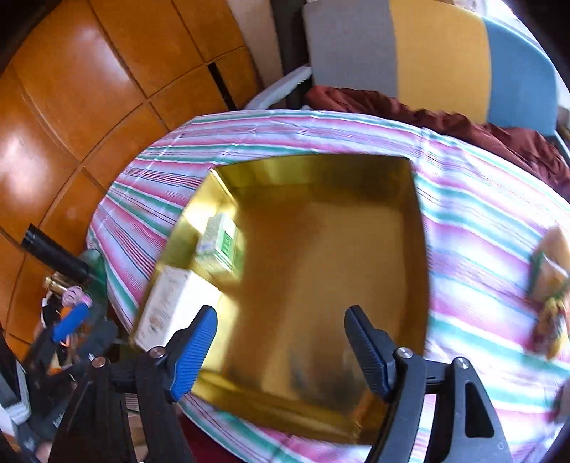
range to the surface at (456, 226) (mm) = 200
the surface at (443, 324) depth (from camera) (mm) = 157
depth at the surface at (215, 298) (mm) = 239
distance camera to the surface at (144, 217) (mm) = 403
